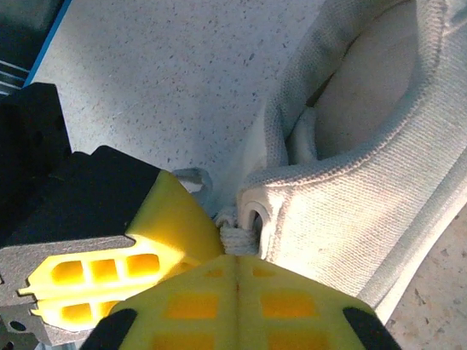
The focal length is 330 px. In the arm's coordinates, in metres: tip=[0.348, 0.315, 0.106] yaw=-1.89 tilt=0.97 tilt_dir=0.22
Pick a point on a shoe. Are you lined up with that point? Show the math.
Shoe: pixel (379, 133)
Spot straight below the gripper: (354, 267)
Offset right in the picture ~ 0.038 m
Offset up in the picture ~ 0.038 m
Picture right, in the arm's axes = (cos(yaw), sin(yaw)) = (cos(-1.89), sin(-1.89)) = (-0.314, -0.949)
Picture up, in the arm's axes = (-sin(yaw), cos(yaw)) = (0.949, -0.314)
Move = offset right * picture right + offset up * picture up = 0.038 * (-0.314, -0.949) + 0.038 * (0.949, -0.314) = (0.024, -0.048) m
Goal = tip + move = (0.348, 0.315) + (0.024, -0.048) = (0.372, 0.267) m
Length of the move = sqrt(0.024**2 + (-0.048)**2) = 0.054 m
Lined up (within 0.02 m)? 0.054 >= 0.02, so no
